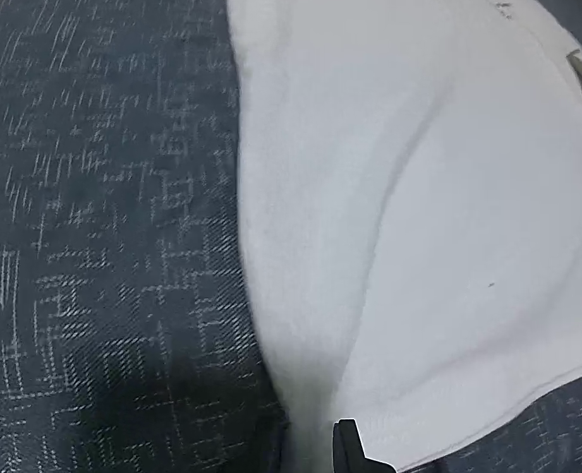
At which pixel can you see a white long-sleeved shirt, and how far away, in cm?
[430, 179], 21.0 cm

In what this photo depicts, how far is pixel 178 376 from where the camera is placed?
0.127 meters

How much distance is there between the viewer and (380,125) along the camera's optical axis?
21.2 centimetres

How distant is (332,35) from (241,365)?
21.4 cm

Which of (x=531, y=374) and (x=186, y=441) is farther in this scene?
(x=531, y=374)

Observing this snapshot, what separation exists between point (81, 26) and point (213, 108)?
10.5cm

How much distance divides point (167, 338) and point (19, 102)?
139 mm

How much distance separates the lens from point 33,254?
12.7 centimetres

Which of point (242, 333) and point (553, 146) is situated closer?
point (242, 333)

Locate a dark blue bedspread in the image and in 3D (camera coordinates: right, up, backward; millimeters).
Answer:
(19, 273), at (-102, -8, -122)

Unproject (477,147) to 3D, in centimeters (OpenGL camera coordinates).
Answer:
(12.4, 6.6, -24.2)

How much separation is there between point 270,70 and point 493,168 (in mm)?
156

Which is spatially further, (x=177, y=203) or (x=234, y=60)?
(x=234, y=60)

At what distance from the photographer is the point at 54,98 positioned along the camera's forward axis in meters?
0.158

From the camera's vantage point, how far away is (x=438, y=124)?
0.236 meters

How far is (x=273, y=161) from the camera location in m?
0.179

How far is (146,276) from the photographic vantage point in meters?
0.139

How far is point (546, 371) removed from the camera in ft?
0.605

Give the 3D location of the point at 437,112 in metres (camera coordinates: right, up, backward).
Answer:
(0.095, 0.087, -0.241)
